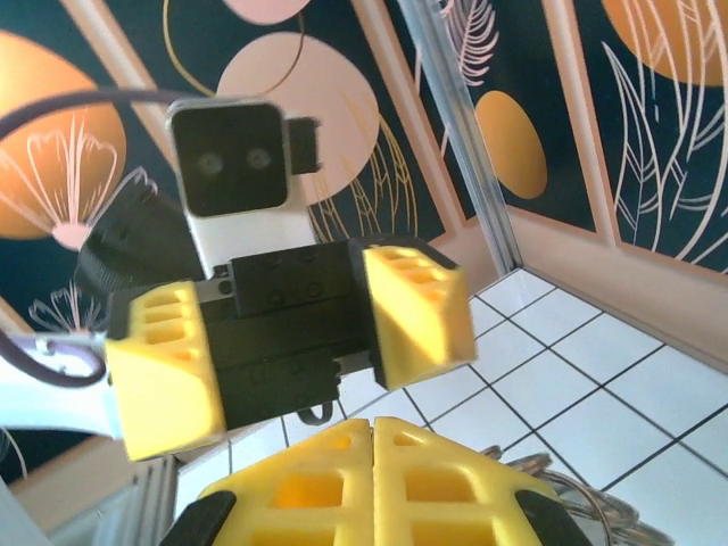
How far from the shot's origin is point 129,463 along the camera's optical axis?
31.14 inches

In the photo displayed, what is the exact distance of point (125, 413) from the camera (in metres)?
0.115

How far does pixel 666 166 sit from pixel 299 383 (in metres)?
0.450

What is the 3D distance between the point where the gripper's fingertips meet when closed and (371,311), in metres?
0.094

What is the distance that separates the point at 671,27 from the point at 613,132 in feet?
0.411

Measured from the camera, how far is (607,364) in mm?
563

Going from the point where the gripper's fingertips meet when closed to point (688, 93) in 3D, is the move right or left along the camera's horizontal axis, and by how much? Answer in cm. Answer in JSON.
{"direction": "right", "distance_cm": 28.1}

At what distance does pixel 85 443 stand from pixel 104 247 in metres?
0.692

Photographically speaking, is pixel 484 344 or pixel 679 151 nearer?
pixel 679 151

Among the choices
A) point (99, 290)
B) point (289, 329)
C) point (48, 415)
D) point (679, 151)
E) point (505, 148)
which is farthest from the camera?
point (505, 148)

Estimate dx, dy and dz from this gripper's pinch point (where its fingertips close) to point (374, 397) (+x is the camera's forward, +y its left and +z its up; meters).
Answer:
(0.608, -0.015, -0.153)

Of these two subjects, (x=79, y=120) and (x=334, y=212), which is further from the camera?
(x=334, y=212)

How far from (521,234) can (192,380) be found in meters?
0.778

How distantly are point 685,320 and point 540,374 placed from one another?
181mm

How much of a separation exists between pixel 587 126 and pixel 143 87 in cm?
57.8

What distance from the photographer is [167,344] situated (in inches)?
4.65

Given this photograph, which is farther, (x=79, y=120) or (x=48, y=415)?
(x=79, y=120)

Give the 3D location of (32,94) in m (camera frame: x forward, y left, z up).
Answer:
(0.580, 0.432, 0.238)

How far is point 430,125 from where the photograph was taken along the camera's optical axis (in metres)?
0.752

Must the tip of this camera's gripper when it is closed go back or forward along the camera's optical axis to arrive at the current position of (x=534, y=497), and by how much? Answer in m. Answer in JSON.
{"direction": "back", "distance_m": 0.032}

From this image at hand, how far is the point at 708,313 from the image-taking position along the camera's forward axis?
19.59 inches

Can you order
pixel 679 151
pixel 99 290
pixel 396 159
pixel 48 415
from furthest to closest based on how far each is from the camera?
pixel 396 159 > pixel 679 151 > pixel 48 415 > pixel 99 290

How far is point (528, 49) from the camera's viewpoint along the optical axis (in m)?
0.538

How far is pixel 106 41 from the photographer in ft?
1.918

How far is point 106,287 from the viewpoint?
239 mm

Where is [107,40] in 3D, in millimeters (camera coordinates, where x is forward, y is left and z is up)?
(584, 336, 312)

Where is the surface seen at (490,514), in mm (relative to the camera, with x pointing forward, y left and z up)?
(58, -17, -31)
